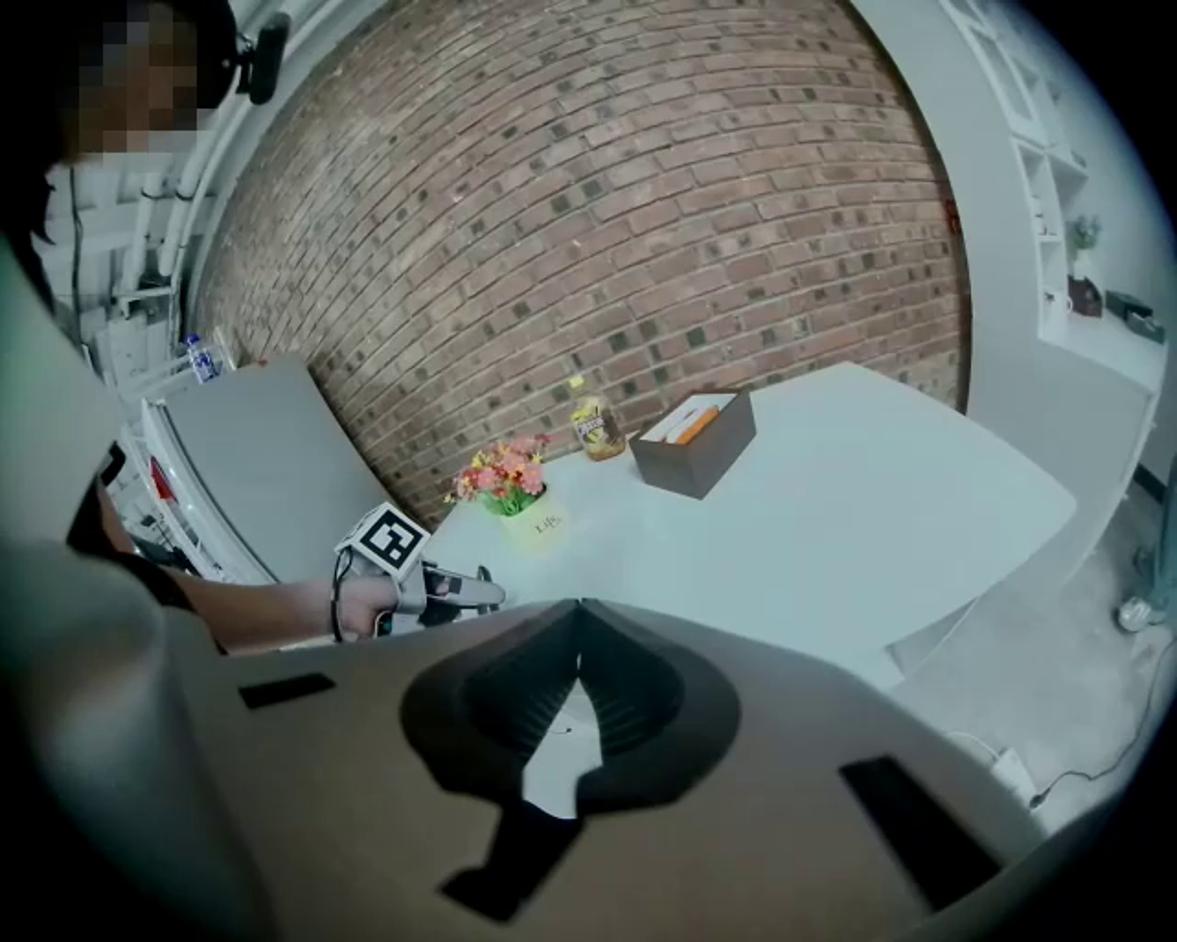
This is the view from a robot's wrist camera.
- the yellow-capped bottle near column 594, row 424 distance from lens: 61.1 centimeters.
